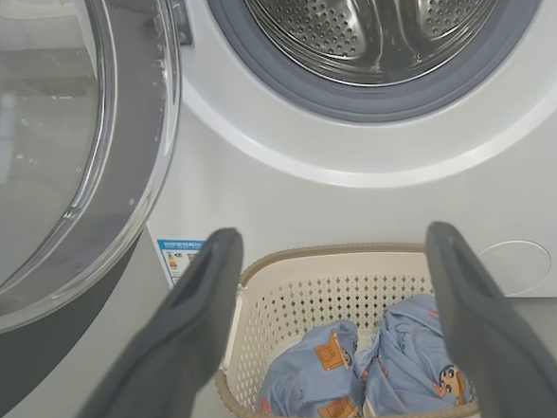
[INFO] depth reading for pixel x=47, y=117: 36.5 cm.
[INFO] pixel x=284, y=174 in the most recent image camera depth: 54.9 cm.
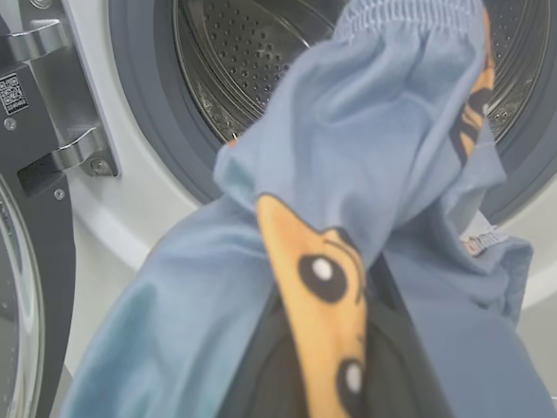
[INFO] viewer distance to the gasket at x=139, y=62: 31.4 cm.
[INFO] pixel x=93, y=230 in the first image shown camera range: 33.0 cm.
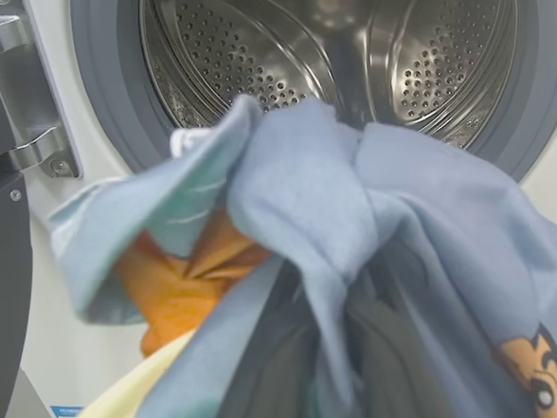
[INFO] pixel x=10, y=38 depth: 29.3 cm.
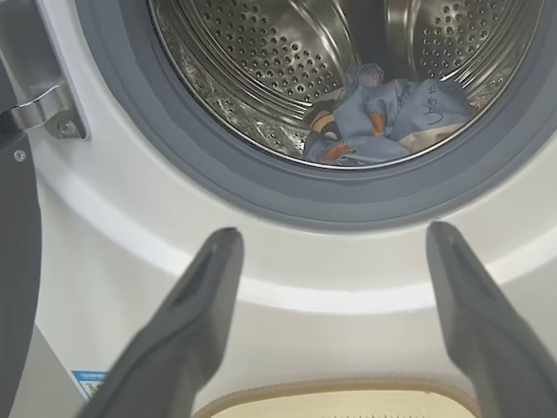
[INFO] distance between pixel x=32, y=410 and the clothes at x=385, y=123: 51.2 cm.
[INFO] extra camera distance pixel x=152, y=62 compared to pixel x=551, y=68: 6.1 cm.
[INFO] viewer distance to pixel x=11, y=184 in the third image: 31.2 cm.
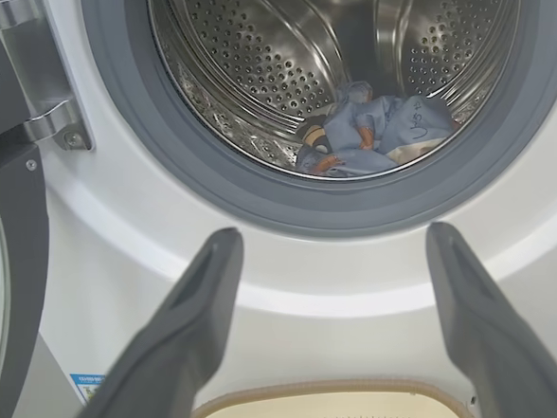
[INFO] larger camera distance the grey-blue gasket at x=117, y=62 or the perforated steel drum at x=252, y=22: The perforated steel drum.
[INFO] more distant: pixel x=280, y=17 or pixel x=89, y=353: Pixel x=280, y=17.
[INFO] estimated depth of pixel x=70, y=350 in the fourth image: 48.0 cm.
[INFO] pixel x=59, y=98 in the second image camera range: 31.8 cm.
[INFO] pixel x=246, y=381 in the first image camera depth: 53.1 cm.
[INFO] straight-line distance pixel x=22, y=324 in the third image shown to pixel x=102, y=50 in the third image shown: 18.6 cm.
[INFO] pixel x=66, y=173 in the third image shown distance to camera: 35.9 cm.
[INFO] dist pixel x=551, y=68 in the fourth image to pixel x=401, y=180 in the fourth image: 14.0 cm.
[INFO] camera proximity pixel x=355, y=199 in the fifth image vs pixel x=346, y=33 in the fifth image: Pixel x=355, y=199 in the fifth image.
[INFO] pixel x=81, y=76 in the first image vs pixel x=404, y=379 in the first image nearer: Pixel x=81, y=76 in the first image.
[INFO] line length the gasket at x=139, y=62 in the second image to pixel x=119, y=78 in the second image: 2.0 cm.
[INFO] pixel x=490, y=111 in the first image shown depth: 47.9 cm.
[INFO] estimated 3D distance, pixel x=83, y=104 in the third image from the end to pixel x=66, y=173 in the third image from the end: 5.7 cm.
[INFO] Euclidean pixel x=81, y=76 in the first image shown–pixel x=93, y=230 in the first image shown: 12.8 cm.
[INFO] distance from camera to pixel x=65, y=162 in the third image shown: 35.4 cm.
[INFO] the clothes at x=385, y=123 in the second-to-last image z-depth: 48.8 cm.
